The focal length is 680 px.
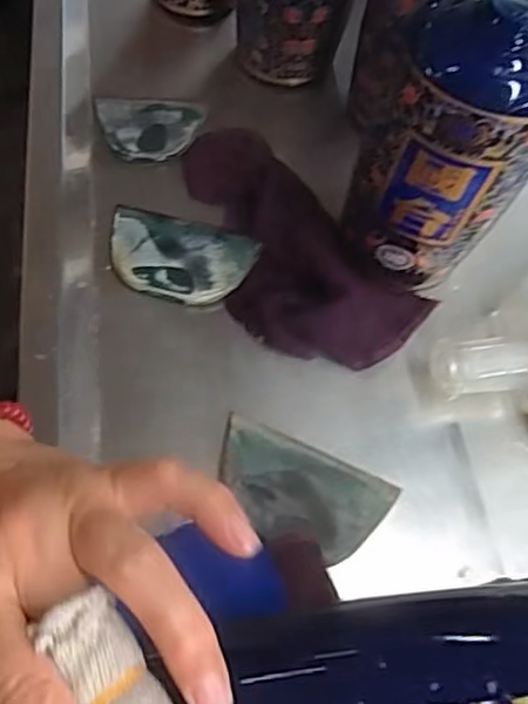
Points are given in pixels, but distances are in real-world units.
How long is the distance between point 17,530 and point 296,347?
21.2 cm

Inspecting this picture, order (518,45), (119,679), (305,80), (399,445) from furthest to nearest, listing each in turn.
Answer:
(305,80) > (399,445) > (518,45) > (119,679)

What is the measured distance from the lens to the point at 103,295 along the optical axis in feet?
1.324

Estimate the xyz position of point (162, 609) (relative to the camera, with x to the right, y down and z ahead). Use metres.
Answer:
(-0.030, 0.072, 0.205)

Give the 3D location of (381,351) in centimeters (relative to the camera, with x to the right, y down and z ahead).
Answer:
(6.4, -0.3, 39.5)

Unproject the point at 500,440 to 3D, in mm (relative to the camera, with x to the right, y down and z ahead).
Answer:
(127, 45, 404)

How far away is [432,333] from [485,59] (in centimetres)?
17.1

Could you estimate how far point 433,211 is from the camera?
1.147ft

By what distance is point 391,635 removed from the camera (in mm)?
242

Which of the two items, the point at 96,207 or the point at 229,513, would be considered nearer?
the point at 229,513

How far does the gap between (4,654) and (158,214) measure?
28.8 cm

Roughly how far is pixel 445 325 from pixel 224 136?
0.190 metres

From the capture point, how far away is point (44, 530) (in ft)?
0.717

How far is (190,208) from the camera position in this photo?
43.3cm

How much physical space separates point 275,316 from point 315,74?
21.1cm

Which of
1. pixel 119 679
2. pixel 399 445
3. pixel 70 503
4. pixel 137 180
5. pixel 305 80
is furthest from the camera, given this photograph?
pixel 305 80

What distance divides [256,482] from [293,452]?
0.088 ft

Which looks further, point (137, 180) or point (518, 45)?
point (137, 180)

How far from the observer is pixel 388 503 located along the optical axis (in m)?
0.369

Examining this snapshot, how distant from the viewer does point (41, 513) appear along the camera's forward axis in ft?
0.727

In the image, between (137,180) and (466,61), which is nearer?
(466,61)

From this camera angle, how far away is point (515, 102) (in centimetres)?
29.8

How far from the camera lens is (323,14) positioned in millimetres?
431
